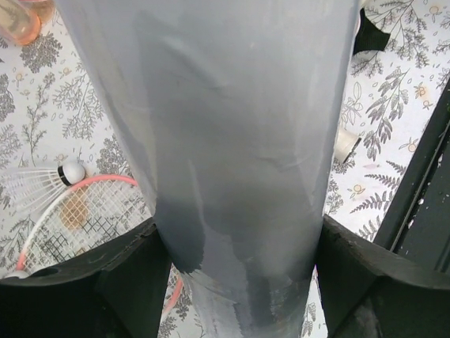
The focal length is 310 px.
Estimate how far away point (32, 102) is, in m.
0.41
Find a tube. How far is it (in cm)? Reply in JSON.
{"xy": [218, 79], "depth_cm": 5.8}
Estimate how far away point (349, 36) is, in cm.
6.7
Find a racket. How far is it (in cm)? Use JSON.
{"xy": [102, 206], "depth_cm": 38.2}
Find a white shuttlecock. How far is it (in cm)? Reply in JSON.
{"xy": [32, 188], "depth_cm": 35.1}
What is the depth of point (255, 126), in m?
0.07
